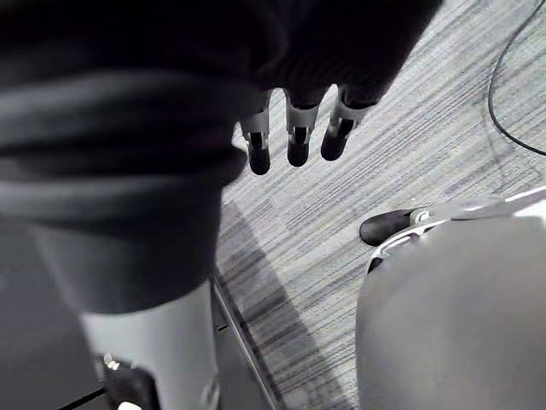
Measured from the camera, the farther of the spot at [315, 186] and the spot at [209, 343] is the spot at [315, 186].
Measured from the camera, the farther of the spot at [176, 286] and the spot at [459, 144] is the spot at [459, 144].
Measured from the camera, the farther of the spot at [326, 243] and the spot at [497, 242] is the spot at [326, 243].
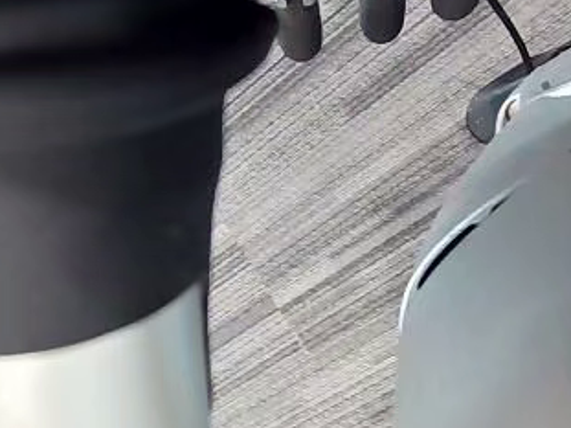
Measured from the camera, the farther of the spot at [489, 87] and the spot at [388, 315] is the spot at [388, 315].
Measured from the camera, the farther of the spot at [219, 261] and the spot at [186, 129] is the spot at [219, 261].
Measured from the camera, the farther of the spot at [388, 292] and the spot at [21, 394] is the spot at [388, 292].
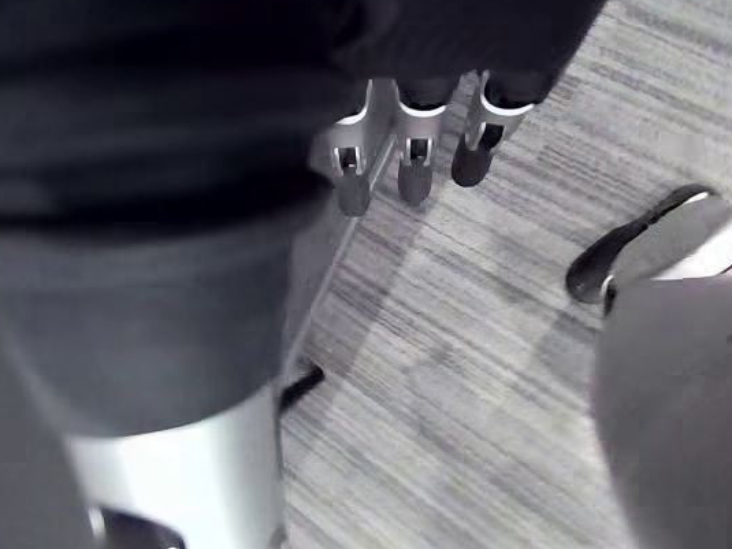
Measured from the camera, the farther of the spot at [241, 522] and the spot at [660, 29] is the spot at [660, 29].
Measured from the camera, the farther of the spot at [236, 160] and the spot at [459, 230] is the spot at [459, 230].
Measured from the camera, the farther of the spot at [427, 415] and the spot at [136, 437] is the spot at [427, 415].
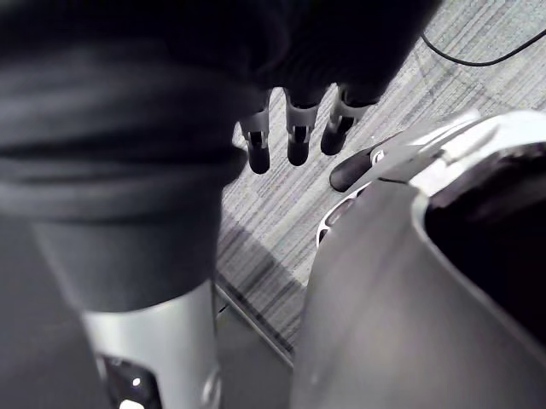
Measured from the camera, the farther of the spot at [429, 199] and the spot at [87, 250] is the spot at [429, 199].
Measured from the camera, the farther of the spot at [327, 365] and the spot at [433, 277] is the spot at [327, 365].
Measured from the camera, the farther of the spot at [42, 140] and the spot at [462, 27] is the spot at [462, 27].
